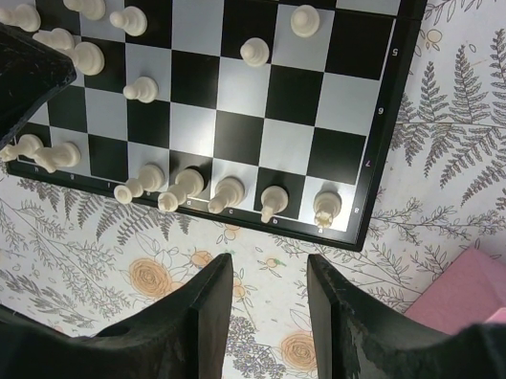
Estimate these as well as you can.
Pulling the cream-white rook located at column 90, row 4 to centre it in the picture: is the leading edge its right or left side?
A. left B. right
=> B.
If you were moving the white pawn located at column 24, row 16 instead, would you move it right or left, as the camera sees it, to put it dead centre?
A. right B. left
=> A.
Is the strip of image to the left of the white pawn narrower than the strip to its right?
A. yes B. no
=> A.
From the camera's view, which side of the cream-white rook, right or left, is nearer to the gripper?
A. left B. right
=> B.
